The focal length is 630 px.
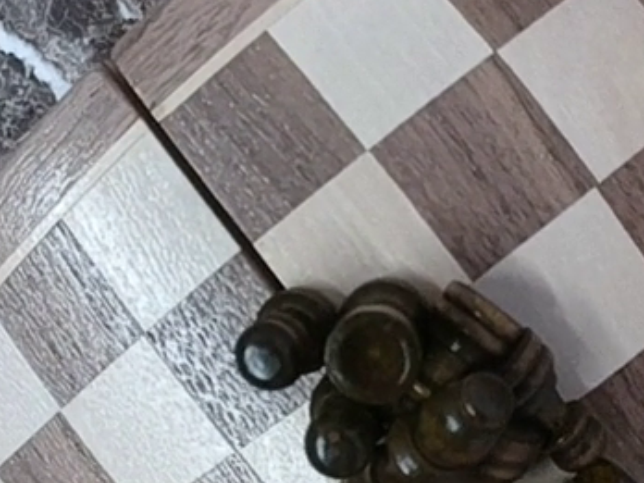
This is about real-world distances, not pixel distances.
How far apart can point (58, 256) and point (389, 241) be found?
0.070m

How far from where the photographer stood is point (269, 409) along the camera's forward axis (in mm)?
122

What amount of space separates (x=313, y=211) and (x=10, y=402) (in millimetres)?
85

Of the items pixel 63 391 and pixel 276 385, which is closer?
pixel 276 385

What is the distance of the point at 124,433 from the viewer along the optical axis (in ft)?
0.421

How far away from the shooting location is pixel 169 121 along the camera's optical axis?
0.122m

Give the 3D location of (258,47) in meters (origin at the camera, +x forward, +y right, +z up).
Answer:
(0.118, -0.012, 0.037)

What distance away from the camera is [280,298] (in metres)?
0.112

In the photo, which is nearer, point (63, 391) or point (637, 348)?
point (637, 348)

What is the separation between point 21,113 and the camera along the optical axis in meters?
0.157

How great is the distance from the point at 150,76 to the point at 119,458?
0.081 meters

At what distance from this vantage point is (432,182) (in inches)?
4.48

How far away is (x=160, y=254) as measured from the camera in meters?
0.124

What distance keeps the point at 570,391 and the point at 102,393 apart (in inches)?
3.79

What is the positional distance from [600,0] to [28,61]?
140mm

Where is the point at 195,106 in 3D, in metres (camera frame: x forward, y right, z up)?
(0.121, -0.025, 0.027)

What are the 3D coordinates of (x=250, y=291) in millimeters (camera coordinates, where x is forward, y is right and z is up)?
(121, -14, -10)

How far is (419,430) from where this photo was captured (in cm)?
8.7

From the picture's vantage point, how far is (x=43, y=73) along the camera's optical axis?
0.155 m

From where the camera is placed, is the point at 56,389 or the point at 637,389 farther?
the point at 56,389

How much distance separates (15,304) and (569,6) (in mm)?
131
